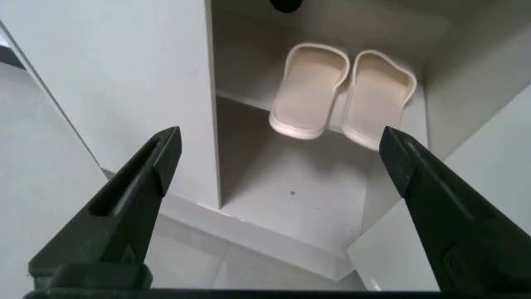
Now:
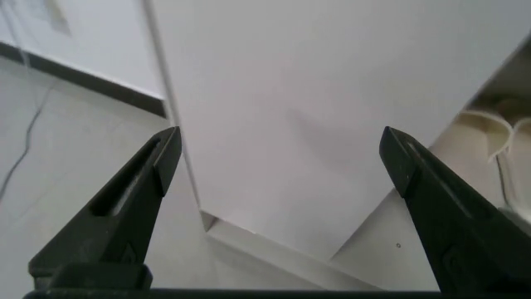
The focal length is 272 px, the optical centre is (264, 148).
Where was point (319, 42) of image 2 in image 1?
out of view
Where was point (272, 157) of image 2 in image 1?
[108, 81]
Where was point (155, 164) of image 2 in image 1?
on the gripper
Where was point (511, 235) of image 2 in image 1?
on the gripper
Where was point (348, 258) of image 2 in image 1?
[241, 206]
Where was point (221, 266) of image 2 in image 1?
hidden
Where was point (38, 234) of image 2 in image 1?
out of view
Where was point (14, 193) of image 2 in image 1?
out of view
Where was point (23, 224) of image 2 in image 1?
out of view
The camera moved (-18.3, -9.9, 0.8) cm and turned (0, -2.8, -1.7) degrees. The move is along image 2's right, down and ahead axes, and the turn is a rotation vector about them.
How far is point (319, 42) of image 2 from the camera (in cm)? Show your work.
Match in image 1: out of view, so can't triangulate
Depth ≈ 20.7 cm
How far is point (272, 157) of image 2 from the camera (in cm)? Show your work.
Match in image 1: (108, 81)
Lens distortion: small
Corrected for the turn = (108, 81) rotated by (0, 2.8, 1.7) degrees = (127, 78)
Parallax in x = 127 - 272 = -145 px
Pixels from centre = 127 - 264 = -137 px
Depth = (focal length * move right - pixels from centre * move ahead) / parallax = (272 * (-18.3) - (-137) * 0.8) / (-145) = (-4977.6 - (-109.6)) / (-145) = -4868 / (-145) = 33.6 cm
